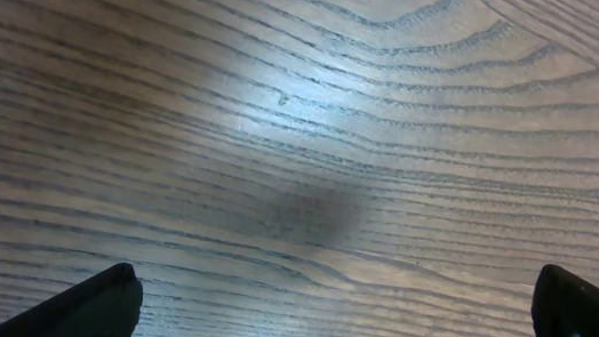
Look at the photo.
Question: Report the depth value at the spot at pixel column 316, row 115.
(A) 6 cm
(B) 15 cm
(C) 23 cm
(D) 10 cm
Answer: (B)

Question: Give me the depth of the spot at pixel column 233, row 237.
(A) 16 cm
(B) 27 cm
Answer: (A)

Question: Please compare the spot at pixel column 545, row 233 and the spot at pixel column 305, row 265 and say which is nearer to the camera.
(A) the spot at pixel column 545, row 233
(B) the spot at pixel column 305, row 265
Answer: (B)

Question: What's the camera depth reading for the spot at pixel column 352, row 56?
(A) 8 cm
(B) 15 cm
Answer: (B)

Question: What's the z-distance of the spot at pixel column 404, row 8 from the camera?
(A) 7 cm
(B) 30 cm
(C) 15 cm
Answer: (C)

